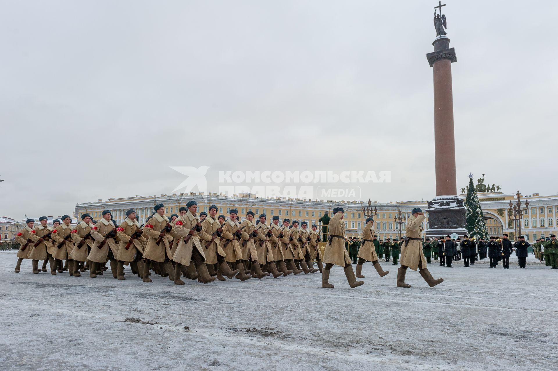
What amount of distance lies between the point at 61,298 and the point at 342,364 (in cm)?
519

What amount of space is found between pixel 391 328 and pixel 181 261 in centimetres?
506

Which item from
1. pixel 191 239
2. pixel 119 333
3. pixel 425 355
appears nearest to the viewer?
pixel 425 355

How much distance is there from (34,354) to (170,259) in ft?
21.0

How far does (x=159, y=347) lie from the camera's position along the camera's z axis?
364 cm

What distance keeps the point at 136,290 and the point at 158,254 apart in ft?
5.43

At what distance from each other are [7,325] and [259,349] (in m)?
2.93

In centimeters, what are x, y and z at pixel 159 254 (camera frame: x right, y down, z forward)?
(-273, 159, 945)

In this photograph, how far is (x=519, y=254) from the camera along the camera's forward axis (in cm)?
1867

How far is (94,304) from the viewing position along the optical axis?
597 centimetres

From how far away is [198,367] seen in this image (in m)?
3.13

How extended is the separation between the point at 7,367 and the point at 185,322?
1.91 metres

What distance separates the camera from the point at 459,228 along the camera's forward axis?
28.6 metres

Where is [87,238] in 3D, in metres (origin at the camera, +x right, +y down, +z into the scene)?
(-5.22, 1.45, 11.23)

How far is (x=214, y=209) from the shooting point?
9984mm

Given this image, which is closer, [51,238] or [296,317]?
[296,317]

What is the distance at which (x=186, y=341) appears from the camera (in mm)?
3838

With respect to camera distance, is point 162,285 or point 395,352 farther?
point 162,285

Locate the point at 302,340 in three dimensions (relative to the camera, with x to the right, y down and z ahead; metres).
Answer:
(0.22, 1.48, 3.94)

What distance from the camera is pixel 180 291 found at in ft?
24.7

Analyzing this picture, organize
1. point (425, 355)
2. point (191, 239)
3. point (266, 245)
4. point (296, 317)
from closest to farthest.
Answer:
point (425, 355) → point (296, 317) → point (191, 239) → point (266, 245)

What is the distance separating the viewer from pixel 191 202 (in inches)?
344

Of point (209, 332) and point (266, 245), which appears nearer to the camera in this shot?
point (209, 332)
